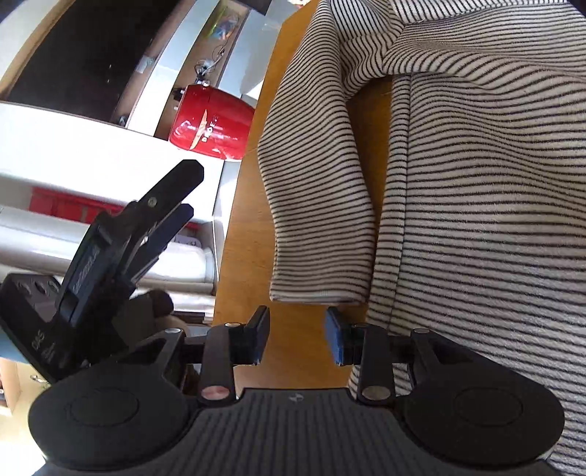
In camera coordinates, pixel (x=255, y=70) has a depth of 72.0 centimetres.
Straight-line distance, pixel (x=174, y=247) to pixel (x=492, y=428): 174.6 centimetres.
Between pixel (x=174, y=247) and pixel (x=492, y=428), the nearer to the camera turns out to be pixel (x=492, y=428).
Measured from the camera, pixel (x=306, y=62) is 16.5 centimetres away.
The nearer to the camera, of pixel (x=528, y=229) and pixel (x=337, y=76), is pixel (x=528, y=229).
